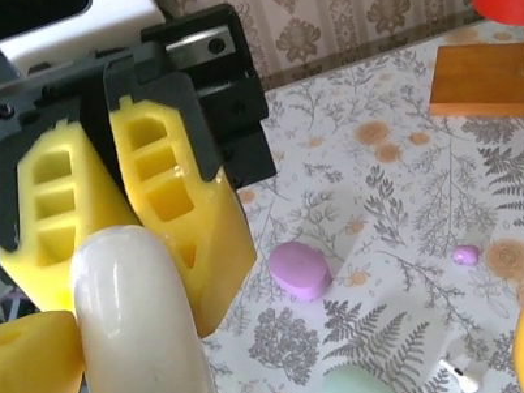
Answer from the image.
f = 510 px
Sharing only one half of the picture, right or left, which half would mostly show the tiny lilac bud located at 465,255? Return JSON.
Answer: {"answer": "right"}
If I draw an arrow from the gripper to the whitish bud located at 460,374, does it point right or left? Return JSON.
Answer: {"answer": "right"}
